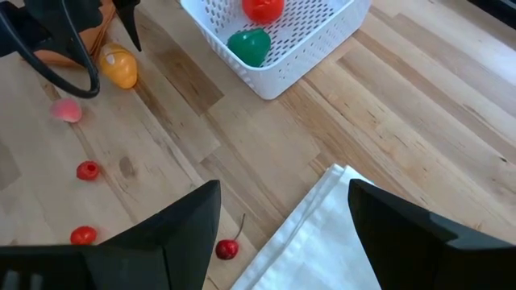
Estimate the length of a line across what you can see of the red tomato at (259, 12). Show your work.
Real span ≈ 4.9 cm
Edges: (244, 12), (282, 12)
Span in pixels = 282 - 244 = 38 px
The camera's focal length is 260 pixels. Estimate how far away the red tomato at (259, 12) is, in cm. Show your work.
Depth = focal length × real span / span in pixels = 260 × 4.9 / 38 = 33.5 cm
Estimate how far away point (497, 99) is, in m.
0.30
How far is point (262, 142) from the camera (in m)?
0.32
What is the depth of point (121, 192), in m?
0.32
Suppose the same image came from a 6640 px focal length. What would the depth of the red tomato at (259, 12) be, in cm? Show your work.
Depth = focal length × real span / span in pixels = 6640 × 4.9 / 38 = 856.2 cm
